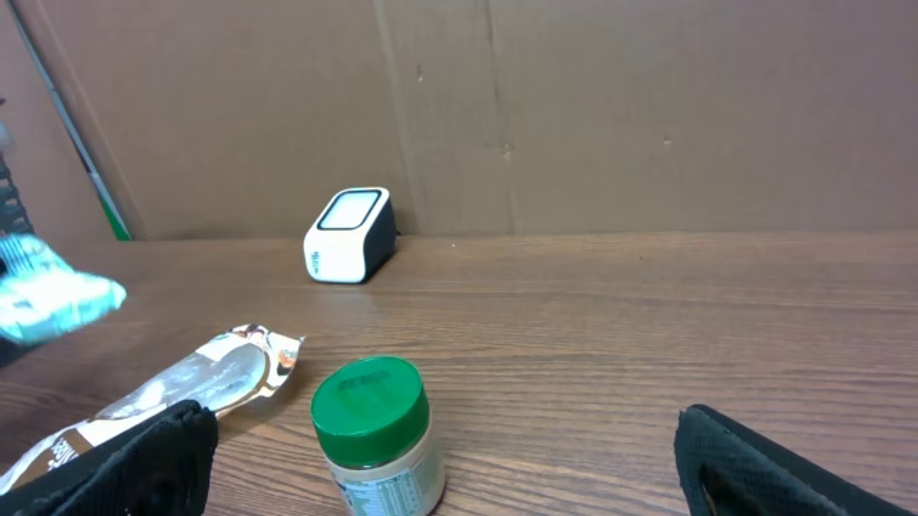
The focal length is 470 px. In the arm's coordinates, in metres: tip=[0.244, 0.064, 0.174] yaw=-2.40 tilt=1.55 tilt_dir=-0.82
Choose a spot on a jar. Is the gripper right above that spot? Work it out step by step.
Jar: at (370, 409)
Where the gripper would land: below the picture
Offset right in the picture ≈ -0.063 m
Offset up in the picture ≈ 0.123 m
Picture right, in the arm's axes = (cos(yaw), sin(yaw)) = (cos(-2.40), sin(-2.40)) = (-0.737, -0.675)
Picture up, in the arm's axes = (-sin(yaw), cos(yaw)) = (0.675, -0.737)
Move = offset right × picture right + offset up × picture up = -0.063 × (-0.737, -0.675) + 0.123 × (0.675, -0.737) = (0.129, -0.048) m
Goal = tip + move = (0.244, 0.064) + (0.129, -0.048) = (0.373, 0.016) m
Distance to move = √(0.129² + (-0.048)²) = 0.138 m
Lined up (within 0.02 m)? 0.138 ≥ 0.02, so no
